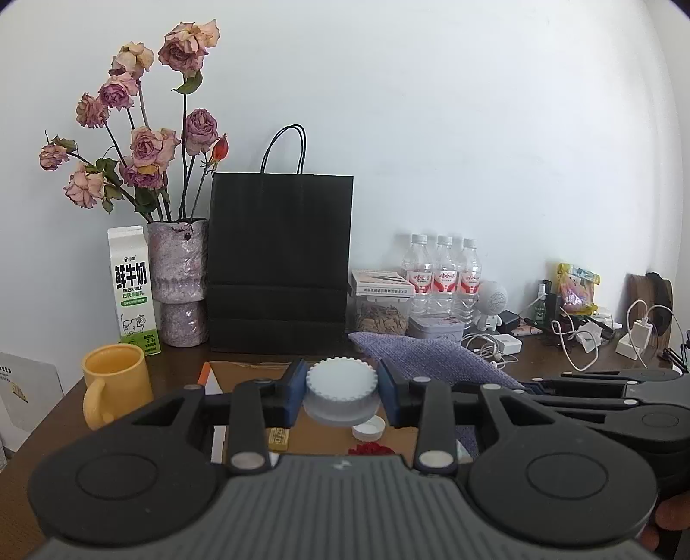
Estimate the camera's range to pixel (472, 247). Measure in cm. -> Pixel (472, 247) is at a depth of 68.1 cm.
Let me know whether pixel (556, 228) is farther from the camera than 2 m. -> no
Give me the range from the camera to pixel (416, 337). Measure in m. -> The range from the camera to pixel (416, 337) is 0.613 m.
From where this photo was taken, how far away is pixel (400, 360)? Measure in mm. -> From the lens, pixel (400, 360) is about 202 mm away.
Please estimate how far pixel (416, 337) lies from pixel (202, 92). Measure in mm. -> distance from pixel (416, 337) to pixel (202, 92) is roughly 681 mm
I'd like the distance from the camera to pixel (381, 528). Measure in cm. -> Pixel (381, 528) appears at a camera distance of 4.1 cm.
